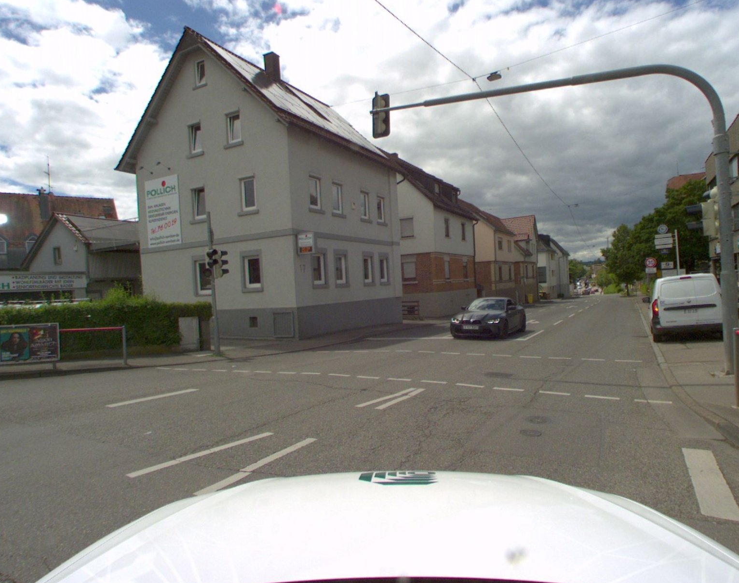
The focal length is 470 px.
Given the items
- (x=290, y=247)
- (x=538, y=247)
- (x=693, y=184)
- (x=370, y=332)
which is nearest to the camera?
(x=290, y=247)

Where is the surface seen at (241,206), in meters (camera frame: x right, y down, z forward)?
(-5.19, -3.44, 19.39)

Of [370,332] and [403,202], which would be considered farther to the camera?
[403,202]

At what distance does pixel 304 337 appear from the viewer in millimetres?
18347

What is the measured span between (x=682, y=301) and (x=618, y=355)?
292cm

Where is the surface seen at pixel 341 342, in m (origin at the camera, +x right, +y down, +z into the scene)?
(-1.01, 1.84, 17.15)

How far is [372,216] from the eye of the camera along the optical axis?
2363cm

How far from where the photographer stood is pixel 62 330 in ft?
44.0

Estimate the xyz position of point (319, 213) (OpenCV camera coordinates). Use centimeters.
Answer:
(-205, -323, 1966)

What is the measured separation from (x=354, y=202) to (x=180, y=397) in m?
15.9

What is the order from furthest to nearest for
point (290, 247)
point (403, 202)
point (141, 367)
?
1. point (403, 202)
2. point (290, 247)
3. point (141, 367)

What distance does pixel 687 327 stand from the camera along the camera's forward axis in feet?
38.5

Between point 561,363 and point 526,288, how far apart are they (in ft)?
162

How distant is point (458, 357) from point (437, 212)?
21.6 m

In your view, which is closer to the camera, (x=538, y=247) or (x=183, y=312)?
(x=183, y=312)

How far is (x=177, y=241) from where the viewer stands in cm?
2139

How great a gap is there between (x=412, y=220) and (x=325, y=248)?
13020 millimetres

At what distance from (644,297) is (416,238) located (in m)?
18.2

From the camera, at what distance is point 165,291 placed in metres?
21.3

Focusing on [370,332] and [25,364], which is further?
[370,332]

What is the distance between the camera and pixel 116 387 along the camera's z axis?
30.6 ft

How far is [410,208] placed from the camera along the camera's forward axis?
31.7 m

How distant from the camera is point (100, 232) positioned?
2402cm
